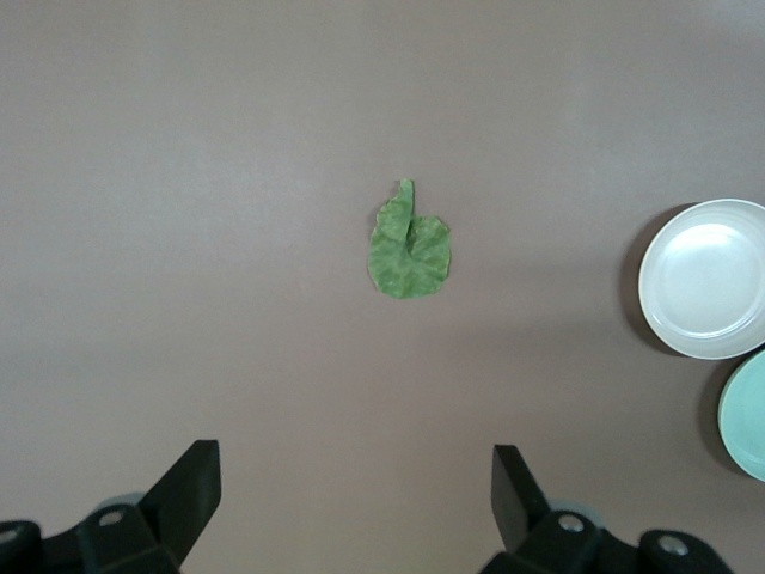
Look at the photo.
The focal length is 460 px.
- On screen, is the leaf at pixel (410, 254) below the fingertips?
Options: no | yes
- no
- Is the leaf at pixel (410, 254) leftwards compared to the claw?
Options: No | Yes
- No
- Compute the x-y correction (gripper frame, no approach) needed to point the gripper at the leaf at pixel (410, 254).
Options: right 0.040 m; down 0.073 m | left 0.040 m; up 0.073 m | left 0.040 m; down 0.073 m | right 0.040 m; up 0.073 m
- right 0.040 m; up 0.073 m
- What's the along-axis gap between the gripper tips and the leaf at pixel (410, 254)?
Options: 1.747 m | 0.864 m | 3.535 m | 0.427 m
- 0.427 m
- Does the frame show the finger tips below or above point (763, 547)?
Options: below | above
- above
